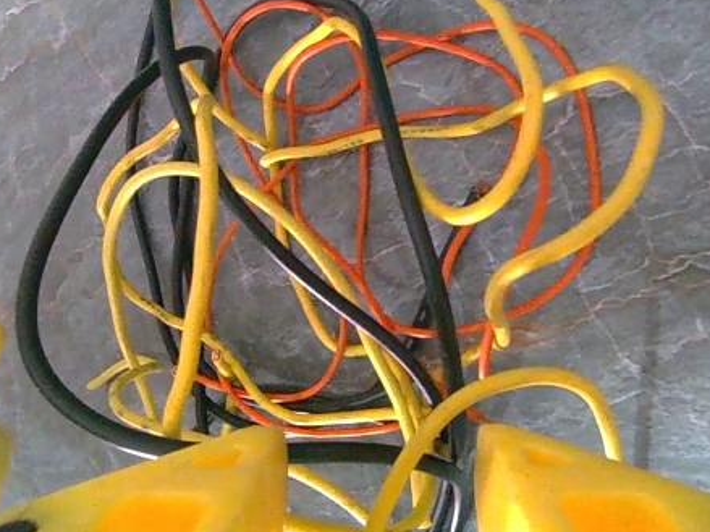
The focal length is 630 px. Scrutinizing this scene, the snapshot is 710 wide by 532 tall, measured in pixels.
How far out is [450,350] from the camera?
0.337 feet

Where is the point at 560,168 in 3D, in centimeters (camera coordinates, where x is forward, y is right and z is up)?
(12.8, 4.3, 2.0)

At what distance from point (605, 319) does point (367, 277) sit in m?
0.059

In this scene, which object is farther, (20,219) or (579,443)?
(20,219)

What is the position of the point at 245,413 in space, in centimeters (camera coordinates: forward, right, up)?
(18.3, -3.1, -4.1)

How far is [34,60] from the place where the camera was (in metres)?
0.237

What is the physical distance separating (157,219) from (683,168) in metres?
0.156

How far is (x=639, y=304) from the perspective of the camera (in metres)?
0.123

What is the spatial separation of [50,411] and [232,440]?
20.7 cm

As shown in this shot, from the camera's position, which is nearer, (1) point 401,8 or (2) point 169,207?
(1) point 401,8

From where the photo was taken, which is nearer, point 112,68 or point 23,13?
point 112,68

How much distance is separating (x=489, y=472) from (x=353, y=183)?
9.1 cm

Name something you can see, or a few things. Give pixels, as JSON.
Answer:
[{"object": "cables", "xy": [342, 204]}]

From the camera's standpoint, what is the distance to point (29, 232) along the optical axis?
25.4 centimetres

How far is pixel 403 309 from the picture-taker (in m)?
0.156

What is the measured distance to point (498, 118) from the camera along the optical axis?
132 mm

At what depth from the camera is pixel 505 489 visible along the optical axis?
0.247 ft

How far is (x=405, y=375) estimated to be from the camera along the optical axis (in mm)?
142
